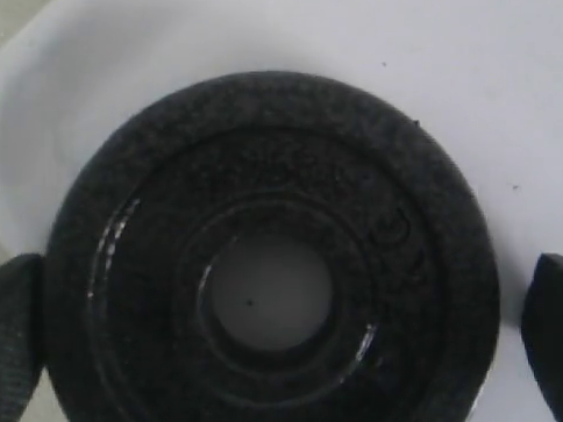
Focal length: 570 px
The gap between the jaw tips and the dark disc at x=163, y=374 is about 0.03 m.
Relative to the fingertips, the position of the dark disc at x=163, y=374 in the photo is lower.
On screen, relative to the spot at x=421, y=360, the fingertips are higher.
